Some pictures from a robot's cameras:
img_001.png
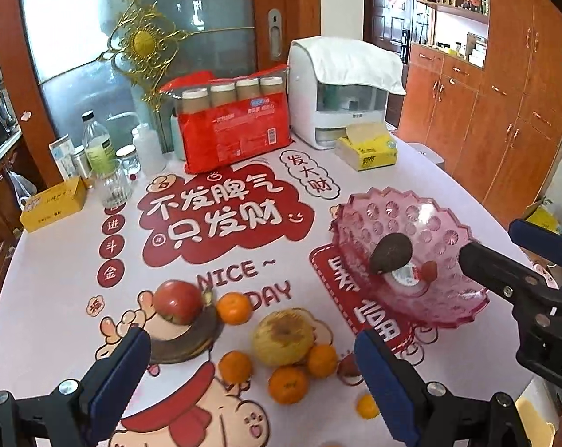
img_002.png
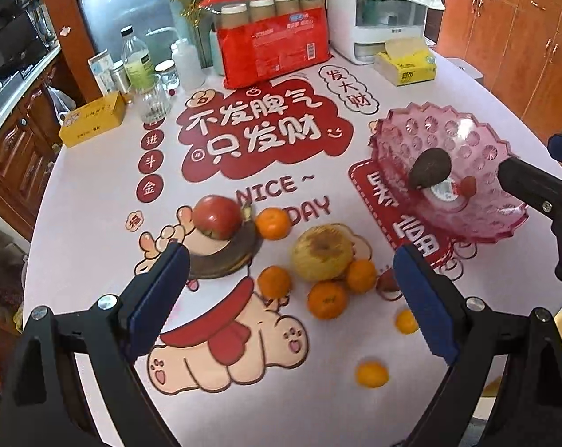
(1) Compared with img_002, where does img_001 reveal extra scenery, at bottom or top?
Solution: top
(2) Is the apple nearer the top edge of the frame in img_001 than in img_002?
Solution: no
